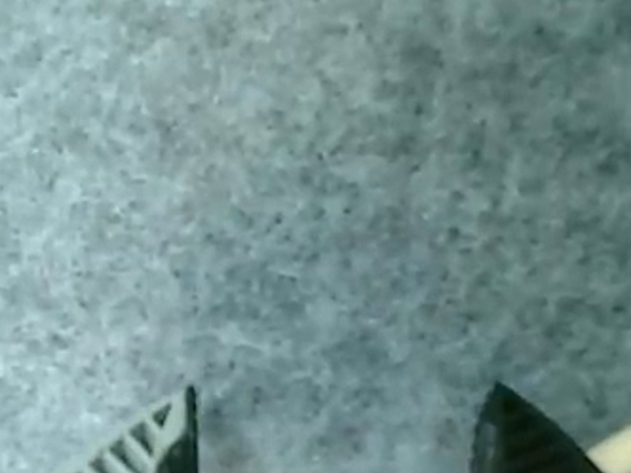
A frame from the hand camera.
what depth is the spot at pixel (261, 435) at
approx. 126 mm
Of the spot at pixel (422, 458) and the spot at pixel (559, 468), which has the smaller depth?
the spot at pixel (559, 468)
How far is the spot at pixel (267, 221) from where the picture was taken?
approx. 120 mm
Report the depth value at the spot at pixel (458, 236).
approx. 120 mm
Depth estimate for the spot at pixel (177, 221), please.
approx. 120 mm
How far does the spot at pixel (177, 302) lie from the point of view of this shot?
approx. 122 mm
